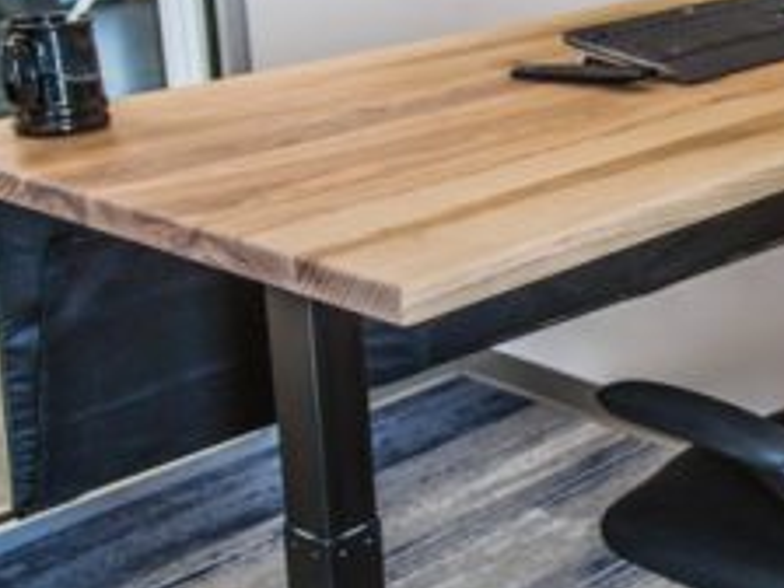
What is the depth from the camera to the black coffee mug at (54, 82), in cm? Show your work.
Opposite edges: (54, 12), (54, 137)
Physical size across the line of sight ≈ 12.4 cm
Apparent size = 137 - 12 = 125 px
Focal length ≈ 1490 px
Distance = focal length × physical size / apparent size = 1490 × 12.4 / 125 = 147.8 cm
